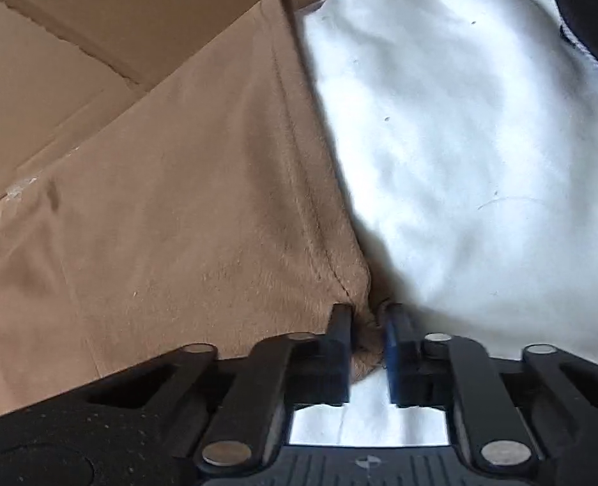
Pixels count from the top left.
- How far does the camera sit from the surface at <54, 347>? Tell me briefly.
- Roughly 24.5 cm.
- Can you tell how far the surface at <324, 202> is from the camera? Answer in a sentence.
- It's about 18.2 cm away.
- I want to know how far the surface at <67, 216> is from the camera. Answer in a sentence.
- It's roughly 27.9 cm from the lens.
